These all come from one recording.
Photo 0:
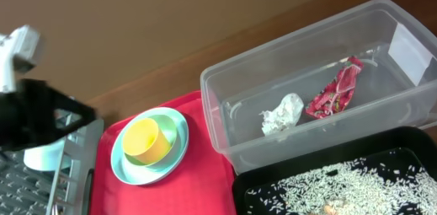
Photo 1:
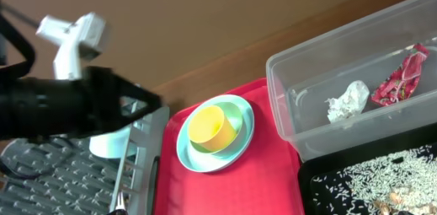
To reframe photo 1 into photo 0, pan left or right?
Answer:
Right.
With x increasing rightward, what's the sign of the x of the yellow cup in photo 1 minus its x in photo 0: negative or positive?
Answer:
Positive.
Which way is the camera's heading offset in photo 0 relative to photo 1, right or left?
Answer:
Right.
